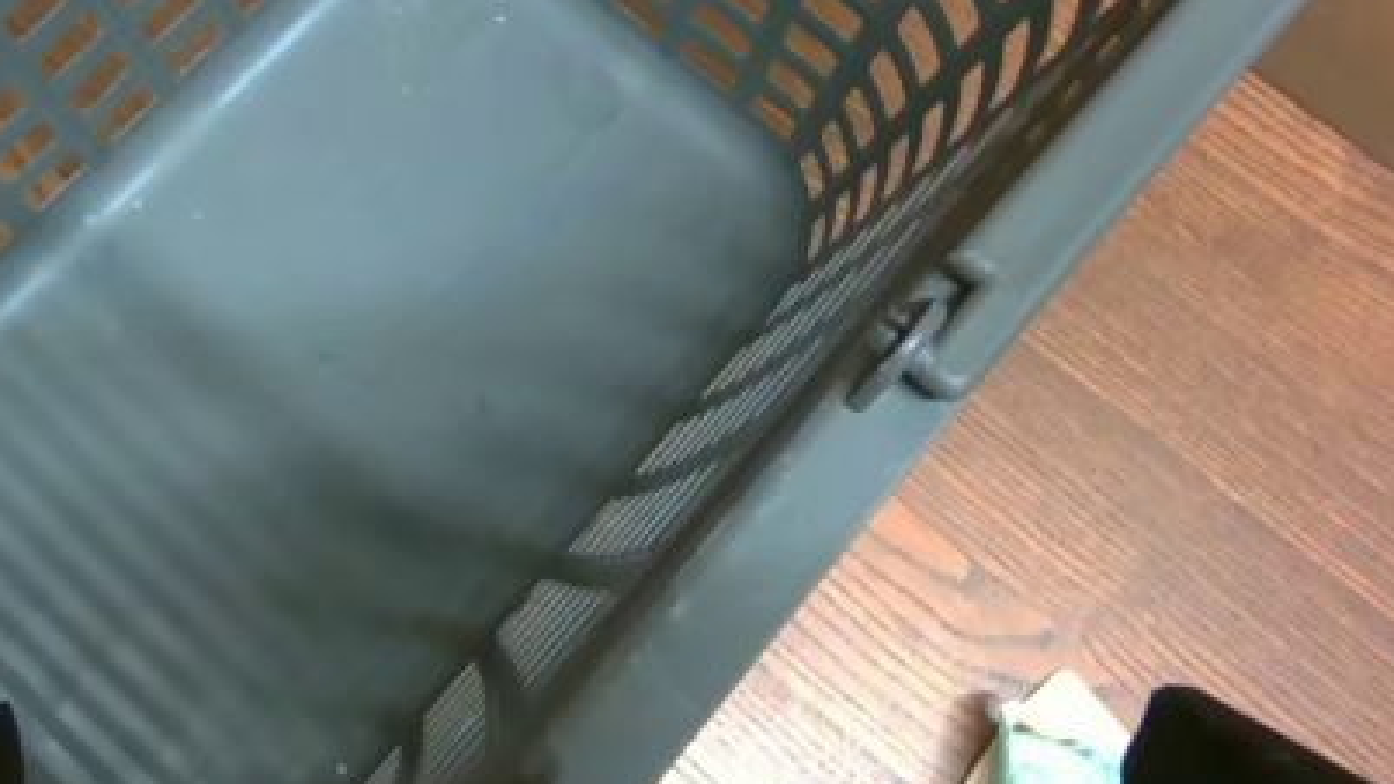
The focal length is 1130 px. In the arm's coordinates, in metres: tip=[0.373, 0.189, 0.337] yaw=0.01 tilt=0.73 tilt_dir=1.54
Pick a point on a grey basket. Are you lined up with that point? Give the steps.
Grey basket: pixel (372, 418)
Going straight down, the gripper lands at: (526, 715)
Error right in the picture ≈ -0.055 m
Error up in the picture ≈ 0.096 m
Picture right, in the arm's axes = (cos(yaw), sin(yaw)) = (cos(0.01), sin(0.01)) = (1.000, 0.010)
Picture up, in the arm's axes = (-sin(yaw), cos(yaw)) = (-0.010, 1.000)
Move = error right · picture right + error up · picture up = -0.055 · (1.000, 0.010) + 0.096 · (-0.010, 1.000) = (-0.056, 0.095) m
Goal = tip + move = (0.373, 0.189) + (-0.056, 0.095) = (0.317, 0.284) m
Distance to move = √((-0.056)² + 0.095²) = 0.110 m
Lined up (within 0.02 m)? 0.110 ≥ 0.02, so no
